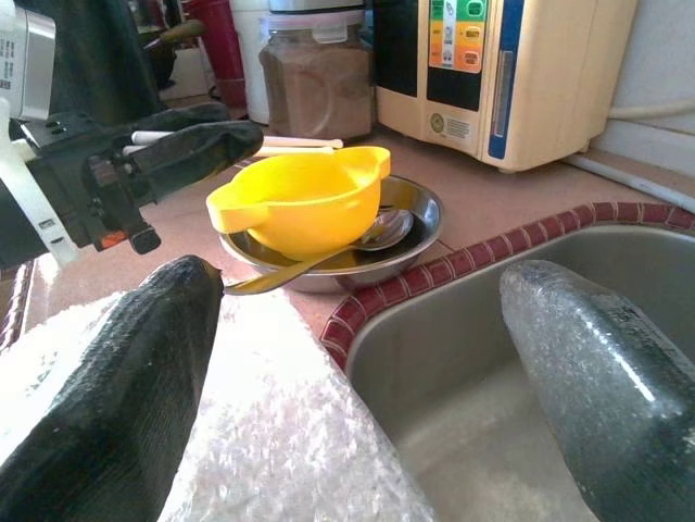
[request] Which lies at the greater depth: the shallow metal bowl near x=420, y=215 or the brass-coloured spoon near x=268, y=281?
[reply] shallow metal bowl
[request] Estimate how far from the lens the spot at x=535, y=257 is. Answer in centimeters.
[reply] 34.9
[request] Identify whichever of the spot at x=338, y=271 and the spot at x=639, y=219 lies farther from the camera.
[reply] spot at x=639, y=219
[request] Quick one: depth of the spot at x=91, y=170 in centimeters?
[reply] 20.2
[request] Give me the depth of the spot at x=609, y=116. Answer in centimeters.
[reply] 45.2
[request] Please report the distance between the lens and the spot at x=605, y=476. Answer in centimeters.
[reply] 6.6
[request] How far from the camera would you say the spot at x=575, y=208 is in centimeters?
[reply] 37.1
